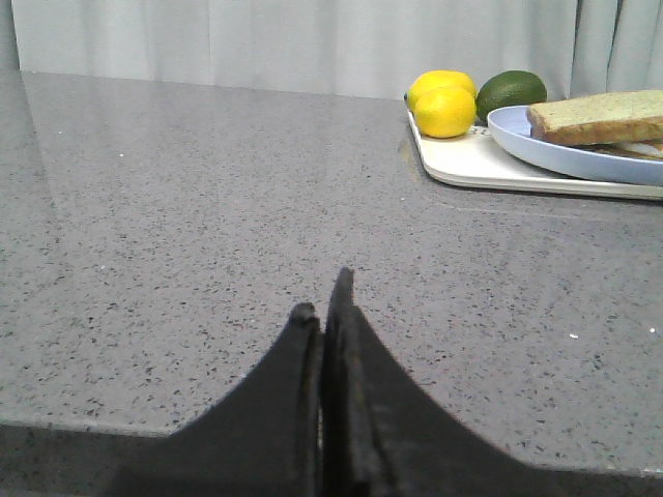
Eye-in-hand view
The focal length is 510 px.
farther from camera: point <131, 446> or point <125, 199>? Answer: point <125, 199>
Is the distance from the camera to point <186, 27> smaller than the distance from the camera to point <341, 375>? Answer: nope
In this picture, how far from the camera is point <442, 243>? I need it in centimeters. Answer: roughly 33.8cm
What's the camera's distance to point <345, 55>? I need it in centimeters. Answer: roughly 74.3cm
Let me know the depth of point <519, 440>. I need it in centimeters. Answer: roughly 19.3cm
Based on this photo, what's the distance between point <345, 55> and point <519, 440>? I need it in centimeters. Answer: roughly 64.3cm
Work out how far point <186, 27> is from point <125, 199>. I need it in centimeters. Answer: roughly 44.8cm
